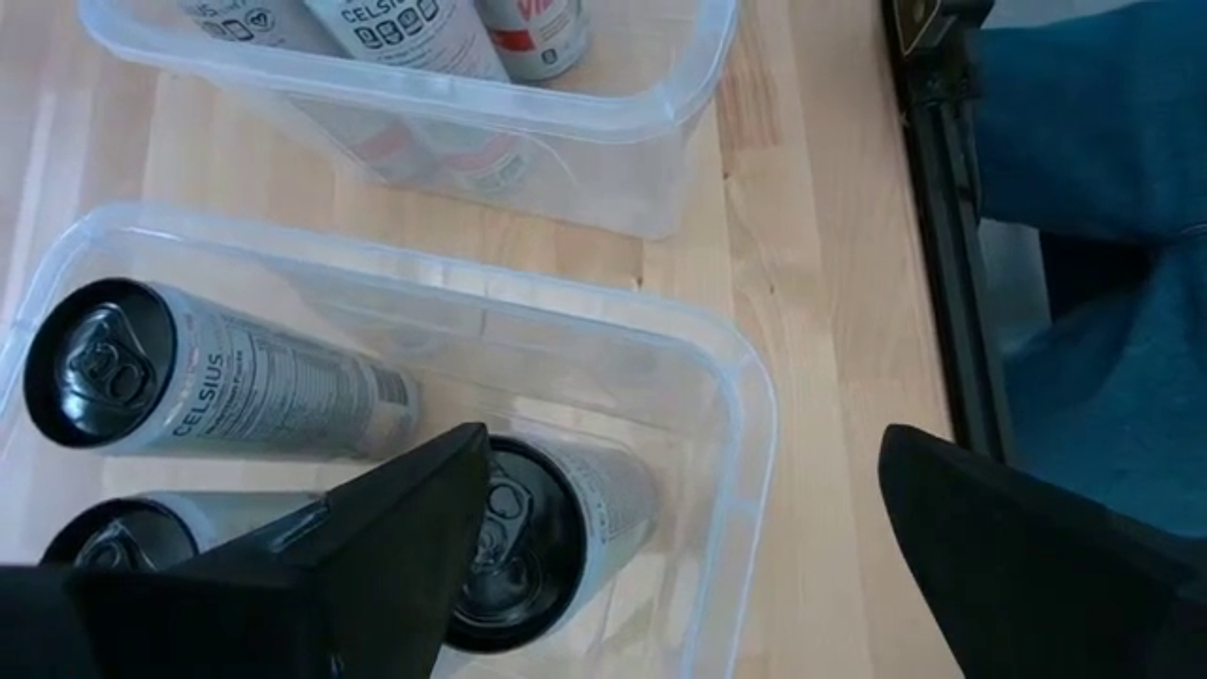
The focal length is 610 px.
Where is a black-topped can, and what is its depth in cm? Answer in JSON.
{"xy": [170, 376], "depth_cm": 18.6}
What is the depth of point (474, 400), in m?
0.331
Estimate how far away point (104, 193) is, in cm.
40.0
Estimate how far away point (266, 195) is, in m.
0.381
